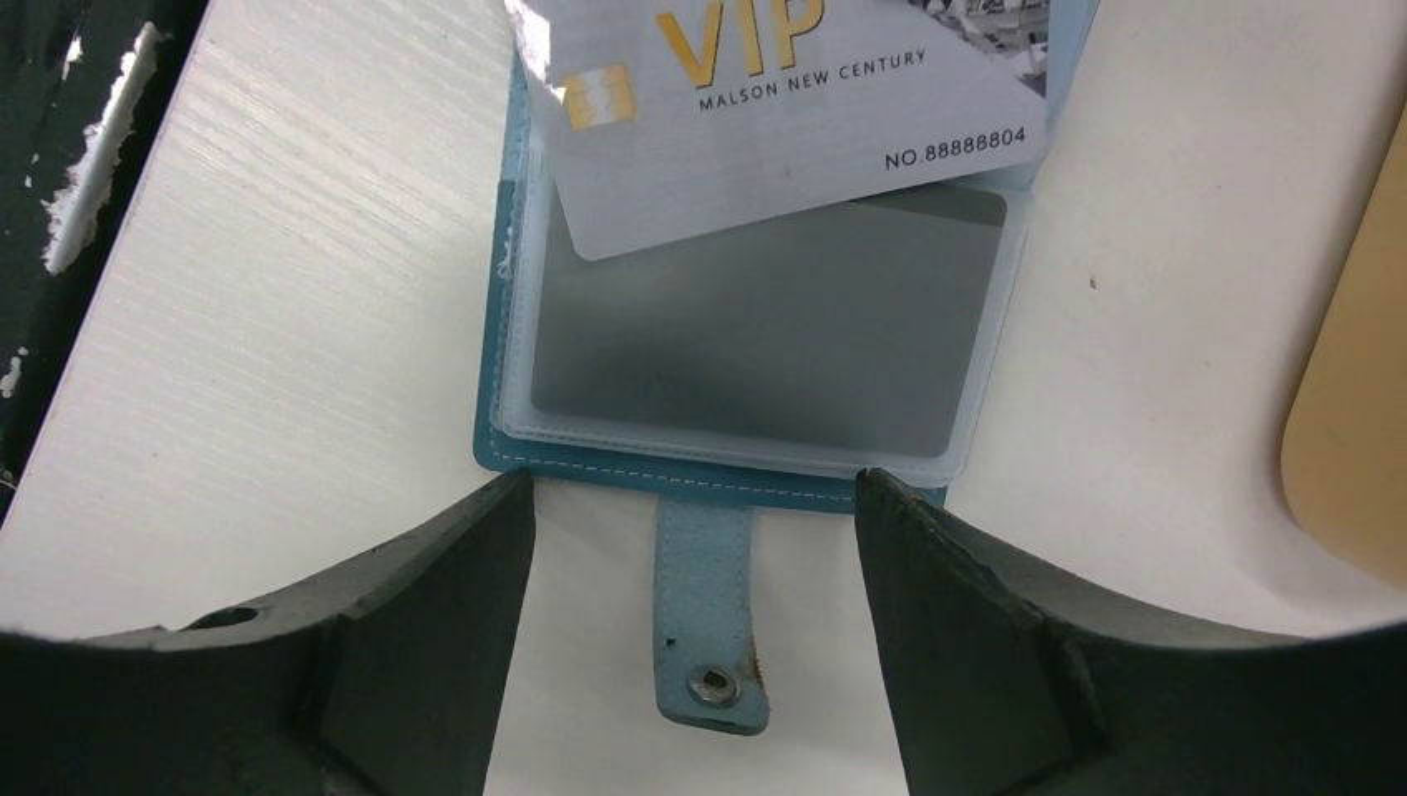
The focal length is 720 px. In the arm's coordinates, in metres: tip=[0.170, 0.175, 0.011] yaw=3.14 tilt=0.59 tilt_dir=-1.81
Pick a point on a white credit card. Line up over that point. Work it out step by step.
White credit card: at (735, 111)
Where the gripper would land: (692, 481)
Gap right in the image ≈ 0.008 m
Gap up in the image ≈ 0.072 m
Image right, in the arm's axes = (cos(yaw), sin(yaw)) = (cos(3.14), sin(3.14)) = (-1.000, 0.002)
Image up, in the arm's axes = (-sin(yaw), cos(yaw)) = (-0.002, -1.000)
Move = gap right × image right + gap up × image up = 0.008 × (-1.000, 0.002) + 0.072 × (-0.002, -1.000) = (-0.008, -0.072) m
Goal = tip + move = (0.170, 0.175) + (-0.008, -0.072) = (0.162, 0.103) m
Distance to move = √((-0.008)² + (-0.072)²) = 0.072 m
Lined up before moving (within 0.02 m)? 0.072 ≥ 0.02, so no
